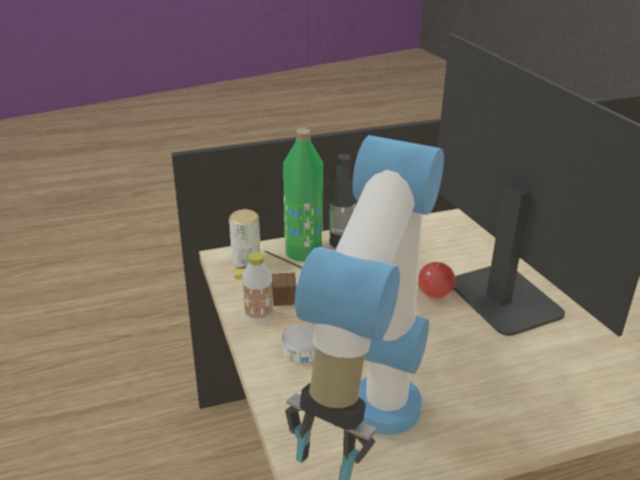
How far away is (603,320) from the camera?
132.3 centimetres

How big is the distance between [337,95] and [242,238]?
3.288 meters

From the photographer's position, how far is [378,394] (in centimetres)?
125.0

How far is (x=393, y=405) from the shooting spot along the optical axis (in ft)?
4.126

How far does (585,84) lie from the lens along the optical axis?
14.057 feet

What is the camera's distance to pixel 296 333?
1.436m

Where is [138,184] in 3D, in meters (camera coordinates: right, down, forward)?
(-0.921, -0.282, 3.713)

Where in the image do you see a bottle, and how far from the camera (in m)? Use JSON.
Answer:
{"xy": [341, 200], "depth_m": 1.687}

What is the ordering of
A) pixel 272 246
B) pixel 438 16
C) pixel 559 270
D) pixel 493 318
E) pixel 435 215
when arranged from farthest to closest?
1. pixel 438 16
2. pixel 435 215
3. pixel 272 246
4. pixel 493 318
5. pixel 559 270

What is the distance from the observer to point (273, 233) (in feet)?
7.001

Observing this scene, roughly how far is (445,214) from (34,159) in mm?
2788

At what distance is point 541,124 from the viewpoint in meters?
1.357

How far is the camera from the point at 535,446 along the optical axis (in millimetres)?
1245

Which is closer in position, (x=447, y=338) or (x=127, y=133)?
(x=447, y=338)

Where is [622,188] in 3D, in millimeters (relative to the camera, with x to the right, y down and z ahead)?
(501, -85, 1212)

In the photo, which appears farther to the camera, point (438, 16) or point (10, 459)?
point (438, 16)

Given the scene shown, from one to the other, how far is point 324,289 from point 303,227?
0.803 m

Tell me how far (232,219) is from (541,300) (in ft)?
2.289
